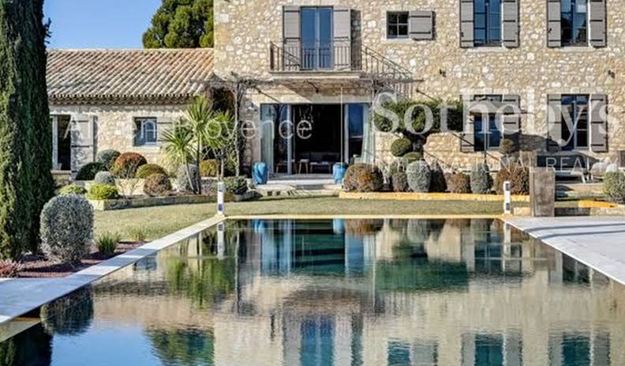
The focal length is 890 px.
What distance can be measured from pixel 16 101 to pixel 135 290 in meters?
3.31

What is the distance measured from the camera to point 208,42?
39.0 m

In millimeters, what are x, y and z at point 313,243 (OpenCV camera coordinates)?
(21, 902, 13318)

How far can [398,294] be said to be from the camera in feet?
28.8

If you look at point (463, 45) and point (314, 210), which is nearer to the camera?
point (314, 210)

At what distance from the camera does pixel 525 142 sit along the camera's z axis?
2610cm

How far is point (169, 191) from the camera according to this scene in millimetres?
22508

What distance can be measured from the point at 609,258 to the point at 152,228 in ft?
26.5

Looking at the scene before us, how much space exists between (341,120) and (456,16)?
468 centimetres

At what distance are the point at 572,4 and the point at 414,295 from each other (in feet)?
64.9

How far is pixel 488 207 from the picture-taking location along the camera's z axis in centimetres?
1955

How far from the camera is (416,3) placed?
86.0ft

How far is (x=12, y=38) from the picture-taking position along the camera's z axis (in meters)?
10.9

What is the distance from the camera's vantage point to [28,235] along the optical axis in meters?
11.1

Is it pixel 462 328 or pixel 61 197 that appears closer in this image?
pixel 462 328

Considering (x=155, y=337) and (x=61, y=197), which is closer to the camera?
(x=155, y=337)

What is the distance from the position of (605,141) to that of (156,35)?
76.7ft

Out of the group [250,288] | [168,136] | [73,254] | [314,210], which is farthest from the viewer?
[168,136]

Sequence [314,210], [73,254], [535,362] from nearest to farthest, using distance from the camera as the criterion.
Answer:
1. [535,362]
2. [73,254]
3. [314,210]

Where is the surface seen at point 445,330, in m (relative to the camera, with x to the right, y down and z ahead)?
(1.05, 1.16, 7.04)

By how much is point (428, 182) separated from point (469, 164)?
4.28 metres

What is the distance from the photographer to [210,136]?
23.4m

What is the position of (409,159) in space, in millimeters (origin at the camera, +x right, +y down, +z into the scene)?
(2669, -649, 24197)
